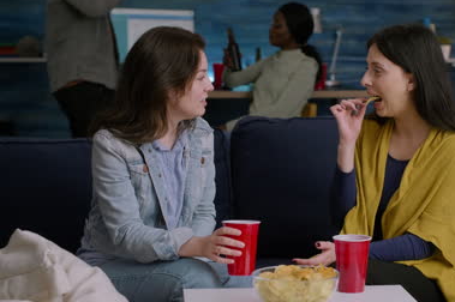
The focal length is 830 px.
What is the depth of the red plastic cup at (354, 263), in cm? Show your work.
Edge pixels: (352, 234), (349, 293)
Physical span ≈ 11.0 cm
Apparent span = sqrt((352 - 349)^2 + (293 - 234)^2) = 59 px
Depth = focal length * physical span / apparent span = 830 * 11.0 / 59 = 154.7 cm
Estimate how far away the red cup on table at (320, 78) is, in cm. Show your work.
Edge pixels: (323, 62), (320, 90)
Physical span ≈ 17.3 cm
Apparent span = sqrt((323 - 320)^2 + (90 - 62)^2) = 28 px
Depth = focal length * physical span / apparent span = 830 * 17.3 / 28 = 512.8 cm
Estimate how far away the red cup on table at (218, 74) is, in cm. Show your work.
Edge pixels: (218, 62), (218, 89)
Physical span ≈ 17.2 cm
Apparent span = 89 - 62 = 27 px
Depth = focal length * physical span / apparent span = 830 * 17.2 / 27 = 528.7 cm
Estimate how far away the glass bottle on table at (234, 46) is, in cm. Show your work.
Edge pixels: (229, 27), (238, 70)
Physical span ≈ 27.4 cm
Apparent span = sqrt((238 - 229)^2 + (70 - 27)^2) = 44 px
Depth = focal length * physical span / apparent span = 830 * 27.4 / 44 = 516.9 cm
